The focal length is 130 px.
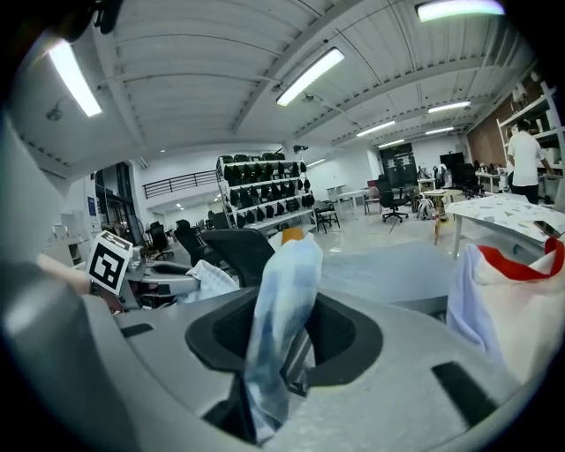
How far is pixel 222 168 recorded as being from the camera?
210.0 centimetres

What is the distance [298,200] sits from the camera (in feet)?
10.390

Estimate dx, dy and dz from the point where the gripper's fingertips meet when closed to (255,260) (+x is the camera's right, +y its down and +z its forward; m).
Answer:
(-0.116, 0.115, 0.446)

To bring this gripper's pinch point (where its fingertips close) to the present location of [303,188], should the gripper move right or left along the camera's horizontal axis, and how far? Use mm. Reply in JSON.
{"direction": "right", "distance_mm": 477}

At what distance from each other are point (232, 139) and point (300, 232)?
8.525 ft

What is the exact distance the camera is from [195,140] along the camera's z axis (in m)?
2.195

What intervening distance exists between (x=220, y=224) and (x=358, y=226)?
3.340 m

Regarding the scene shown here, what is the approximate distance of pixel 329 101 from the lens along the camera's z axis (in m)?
2.208

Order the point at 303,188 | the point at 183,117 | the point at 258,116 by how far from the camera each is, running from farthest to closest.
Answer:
the point at 303,188
the point at 258,116
the point at 183,117

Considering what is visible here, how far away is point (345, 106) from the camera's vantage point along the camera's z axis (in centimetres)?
231.5

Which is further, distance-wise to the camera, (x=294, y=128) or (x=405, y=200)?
(x=294, y=128)

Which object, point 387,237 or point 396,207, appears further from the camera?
point 396,207

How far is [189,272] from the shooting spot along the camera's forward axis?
0.206 metres

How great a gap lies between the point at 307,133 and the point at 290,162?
52.00 inches

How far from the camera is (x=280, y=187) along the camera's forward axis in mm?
2837

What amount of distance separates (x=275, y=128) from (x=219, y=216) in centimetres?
267.6

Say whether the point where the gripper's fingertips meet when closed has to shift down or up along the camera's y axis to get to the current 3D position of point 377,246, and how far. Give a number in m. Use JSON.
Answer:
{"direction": "down", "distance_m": 0.355}

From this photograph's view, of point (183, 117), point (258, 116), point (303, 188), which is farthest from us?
point (303, 188)

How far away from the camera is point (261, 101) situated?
6.317 feet

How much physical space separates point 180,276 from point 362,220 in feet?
13.187

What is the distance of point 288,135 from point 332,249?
3.318m

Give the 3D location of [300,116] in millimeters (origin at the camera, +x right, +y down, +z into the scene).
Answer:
(398, -2571, 2713)

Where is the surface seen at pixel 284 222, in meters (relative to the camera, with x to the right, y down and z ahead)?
(0.014, 0.024, 3.313)

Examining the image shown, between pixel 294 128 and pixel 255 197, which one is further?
pixel 294 128

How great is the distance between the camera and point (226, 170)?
6.903 ft

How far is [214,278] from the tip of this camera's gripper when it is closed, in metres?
0.170

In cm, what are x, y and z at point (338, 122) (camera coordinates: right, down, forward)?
(155.0, -284.6, 311.3)
